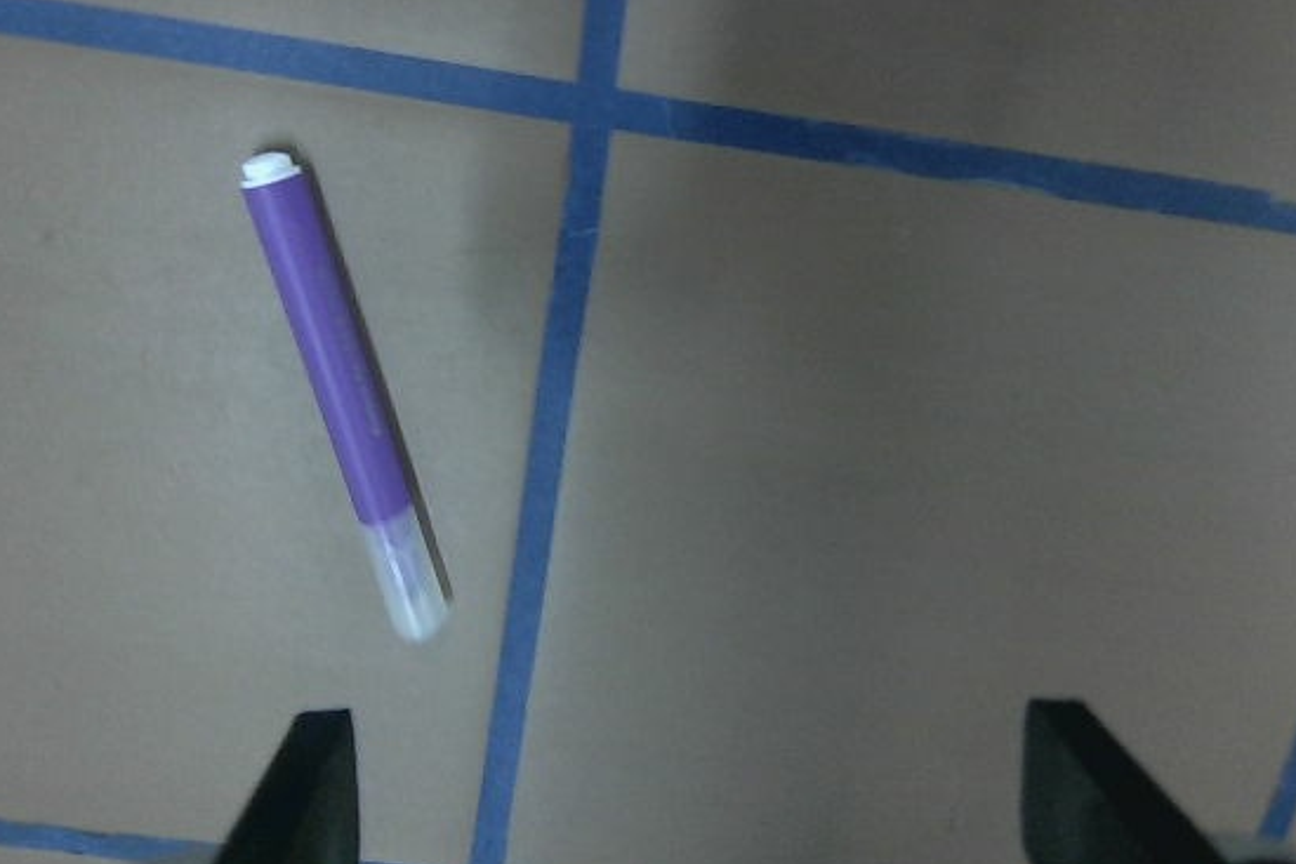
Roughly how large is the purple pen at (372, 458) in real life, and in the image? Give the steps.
True size ≈ 13.9 cm
Opposite edges: (266, 154), (433, 634)
Apparent size = √((433 - 266)² + (634 - 154)²) = 508 px
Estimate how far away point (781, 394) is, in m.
0.29
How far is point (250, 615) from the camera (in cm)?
31.1
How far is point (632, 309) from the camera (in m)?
0.29
